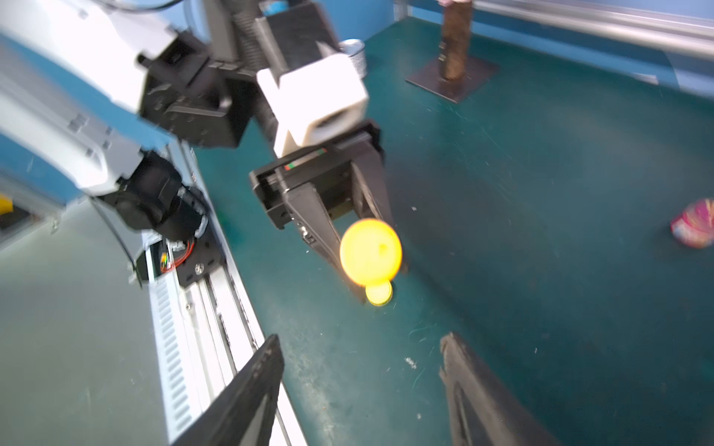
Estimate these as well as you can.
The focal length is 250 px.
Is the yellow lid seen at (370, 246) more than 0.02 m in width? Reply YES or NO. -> YES.
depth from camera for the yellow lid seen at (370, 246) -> The depth is 5 in.
